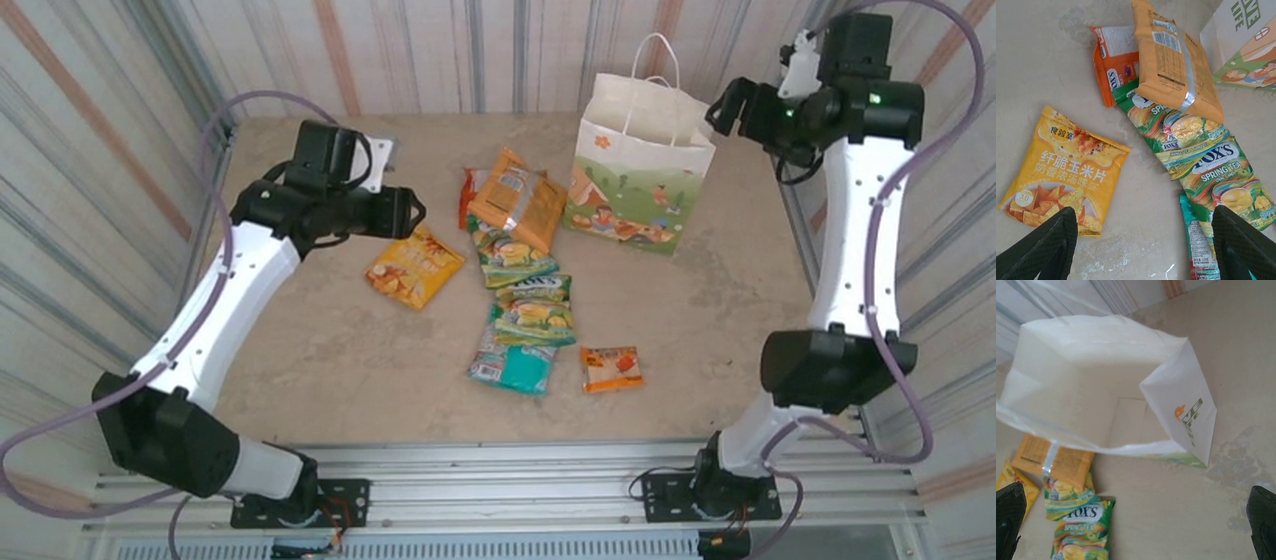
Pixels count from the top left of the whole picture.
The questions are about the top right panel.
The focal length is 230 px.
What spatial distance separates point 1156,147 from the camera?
0.335 m

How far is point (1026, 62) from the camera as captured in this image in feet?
1.136

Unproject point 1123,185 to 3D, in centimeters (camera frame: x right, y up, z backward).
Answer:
(-1.7, -6.7, -33.8)

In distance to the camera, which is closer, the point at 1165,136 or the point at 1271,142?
the point at 1165,136

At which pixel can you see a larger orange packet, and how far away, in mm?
(1172,64), 300 mm

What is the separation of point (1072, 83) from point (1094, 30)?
9.5 centimetres

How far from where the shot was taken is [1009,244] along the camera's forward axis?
0.287 meters

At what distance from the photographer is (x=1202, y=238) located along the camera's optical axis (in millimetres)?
316

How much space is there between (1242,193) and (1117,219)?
18.6cm

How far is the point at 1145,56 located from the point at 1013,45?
0.692 feet

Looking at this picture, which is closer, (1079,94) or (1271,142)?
(1079,94)

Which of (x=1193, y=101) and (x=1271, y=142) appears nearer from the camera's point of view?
(x=1193, y=101)

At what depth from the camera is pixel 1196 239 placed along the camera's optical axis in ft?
1.040

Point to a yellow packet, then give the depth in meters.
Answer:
[1068,172], 0.307 meters

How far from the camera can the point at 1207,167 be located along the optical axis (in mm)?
348

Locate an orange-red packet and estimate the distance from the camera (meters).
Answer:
(1113, 61), 0.356 meters

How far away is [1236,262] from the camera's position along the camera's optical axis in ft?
0.250

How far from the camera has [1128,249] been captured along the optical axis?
318mm

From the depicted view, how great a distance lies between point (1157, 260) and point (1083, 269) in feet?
0.338

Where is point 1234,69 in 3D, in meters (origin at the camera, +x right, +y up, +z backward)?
(0.163, 0.116, -0.368)
